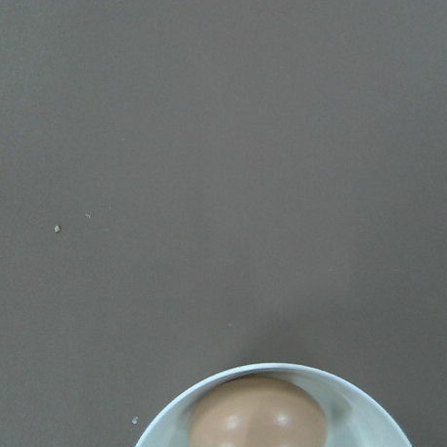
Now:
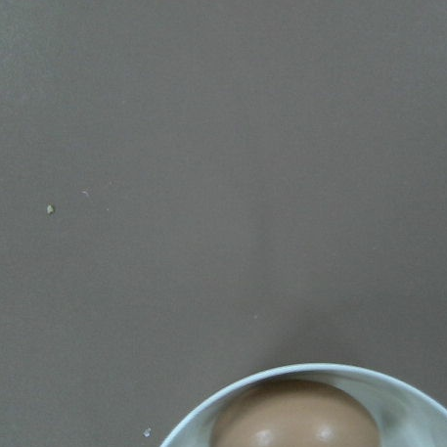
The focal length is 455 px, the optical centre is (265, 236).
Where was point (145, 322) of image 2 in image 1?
[135, 327]
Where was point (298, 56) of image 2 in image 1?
[271, 103]
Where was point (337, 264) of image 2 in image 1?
[299, 281]
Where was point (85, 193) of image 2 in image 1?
[86, 215]
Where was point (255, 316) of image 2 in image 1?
[229, 323]
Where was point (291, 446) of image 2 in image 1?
[253, 431]
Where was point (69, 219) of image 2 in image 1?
[72, 238]
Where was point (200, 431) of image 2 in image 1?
[179, 419]
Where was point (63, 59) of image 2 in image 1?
[68, 98]
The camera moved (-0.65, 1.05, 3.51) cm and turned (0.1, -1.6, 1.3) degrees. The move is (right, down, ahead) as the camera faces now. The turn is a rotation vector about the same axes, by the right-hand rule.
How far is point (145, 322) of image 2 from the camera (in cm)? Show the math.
Same point in image 1: (135, 327)
Lens distortion: small
Without the rotation = (135, 327) rotated by (-0.1, 1.6, -1.3) degrees = (151, 330)
Parallax in y = 330 − 322 = 8 px, too small to triangulate
Depth ≈ 19.0 cm
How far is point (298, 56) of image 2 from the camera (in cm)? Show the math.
Same point in image 1: (271, 103)
Lens distortion: small
Without the rotation = (271, 103) rotated by (-0.1, 1.6, -1.3) degrees = (281, 104)
Parallax in y = 104 − 56 = 48 px
Pixels from centre = 104 − 236 = -132 px
Depth = (focal length × move down − pixels from centre × move ahead) ÷ parallax = (455 × 1.05 − (-132) × 3.51) ÷ 48 = (477.75 − (-463.32)) ÷ 48 = 941.07 ÷ 48 = 19.6 cm
